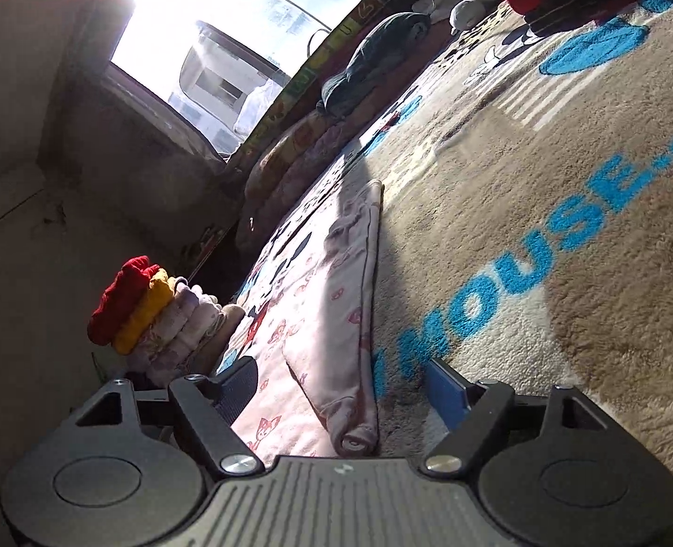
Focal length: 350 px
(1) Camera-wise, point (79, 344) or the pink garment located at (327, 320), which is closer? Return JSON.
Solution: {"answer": "pink garment located at (327, 320)"}
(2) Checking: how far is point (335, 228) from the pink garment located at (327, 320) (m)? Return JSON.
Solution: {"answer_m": 0.194}
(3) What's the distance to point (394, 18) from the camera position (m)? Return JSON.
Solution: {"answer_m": 1.068}
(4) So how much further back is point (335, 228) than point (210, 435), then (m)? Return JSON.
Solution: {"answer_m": 0.375}
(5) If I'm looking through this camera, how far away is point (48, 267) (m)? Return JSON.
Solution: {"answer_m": 1.671}
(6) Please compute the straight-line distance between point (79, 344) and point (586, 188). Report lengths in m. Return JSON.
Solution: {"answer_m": 2.195}
